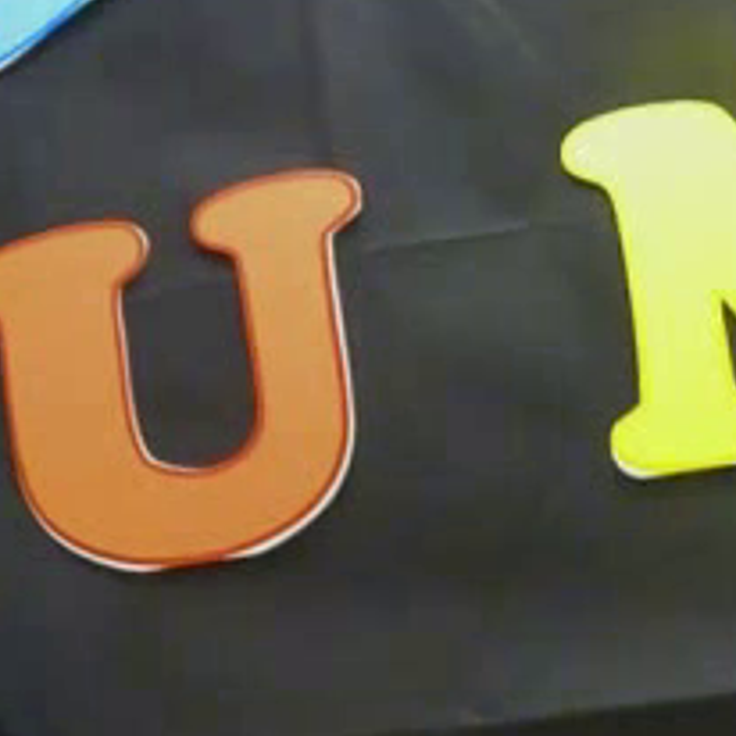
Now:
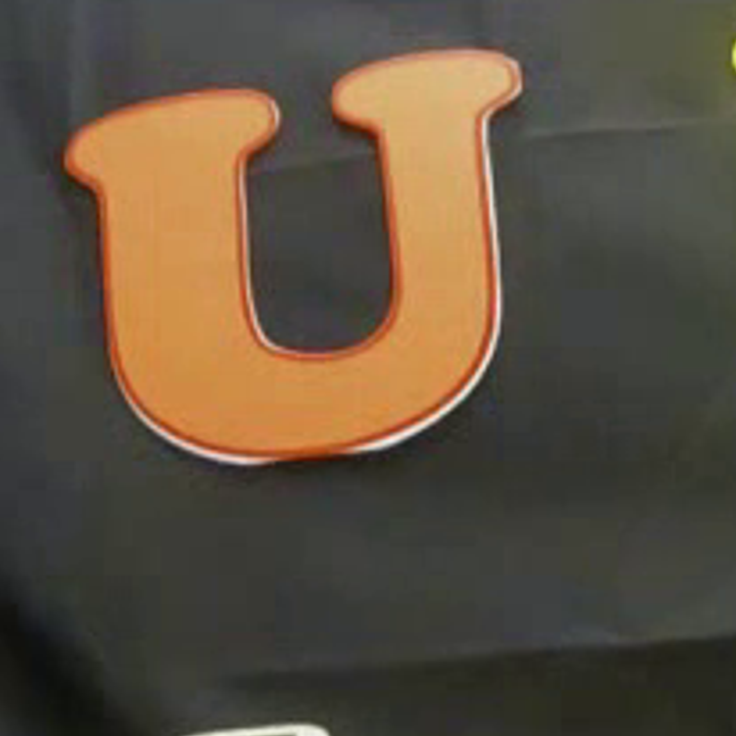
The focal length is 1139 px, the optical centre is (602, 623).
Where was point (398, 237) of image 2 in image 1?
[259, 356]
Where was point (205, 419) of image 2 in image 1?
[104, 532]
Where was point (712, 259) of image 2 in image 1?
[550, 355]
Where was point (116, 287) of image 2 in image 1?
[17, 413]
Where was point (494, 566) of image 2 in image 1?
[366, 653]
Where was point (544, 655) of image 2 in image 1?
[416, 734]
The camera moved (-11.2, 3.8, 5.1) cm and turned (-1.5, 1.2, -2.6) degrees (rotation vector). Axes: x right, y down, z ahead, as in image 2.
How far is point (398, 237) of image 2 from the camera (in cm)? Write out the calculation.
Match in image 1: (259, 356)
Lens distortion: too large to triangulate
Estimated depth ≈ 68.3 cm
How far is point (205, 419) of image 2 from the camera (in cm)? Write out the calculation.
Match in image 1: (104, 532)
Lens distortion: too large to triangulate
Estimated depth ≈ 70.3 cm
